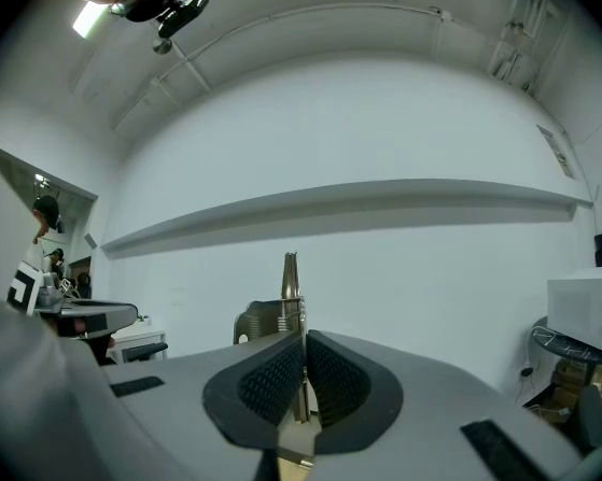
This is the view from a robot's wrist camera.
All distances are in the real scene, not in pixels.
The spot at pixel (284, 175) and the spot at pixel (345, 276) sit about 53 centimeters from each other.
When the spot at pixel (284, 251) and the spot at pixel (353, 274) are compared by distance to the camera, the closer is the spot at pixel (353, 274).
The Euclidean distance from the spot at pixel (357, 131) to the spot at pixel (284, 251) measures 69 centimeters.
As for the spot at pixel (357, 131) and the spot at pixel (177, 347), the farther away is the spot at pixel (177, 347).
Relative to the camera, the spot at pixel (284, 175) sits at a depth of 72 centimeters.
